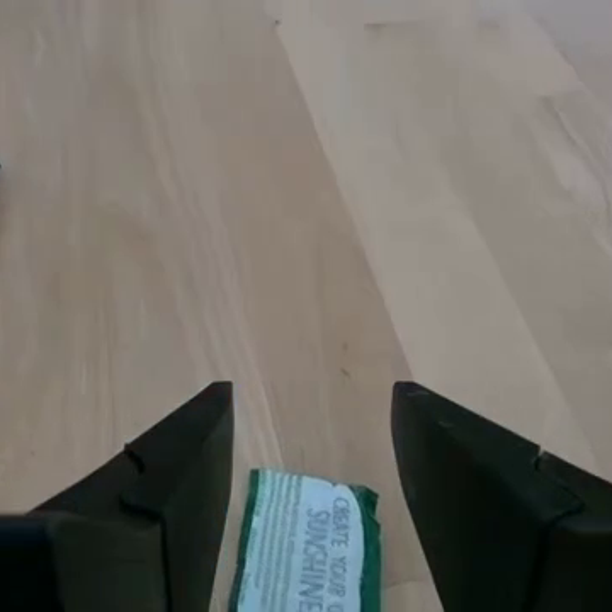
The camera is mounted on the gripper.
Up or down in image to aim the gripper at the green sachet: down
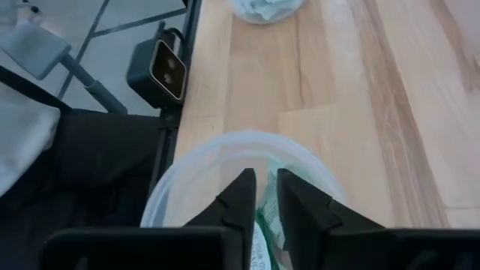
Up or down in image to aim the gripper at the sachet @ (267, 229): down
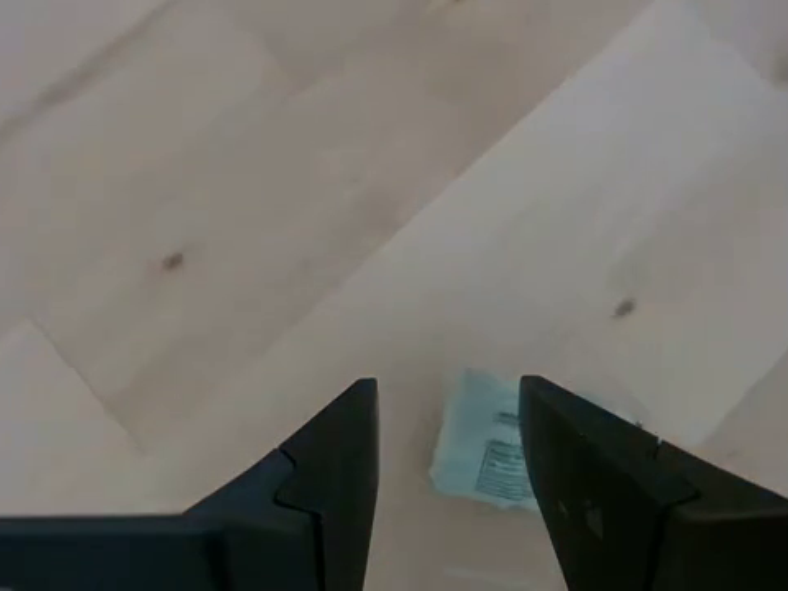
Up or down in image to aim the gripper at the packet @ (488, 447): down
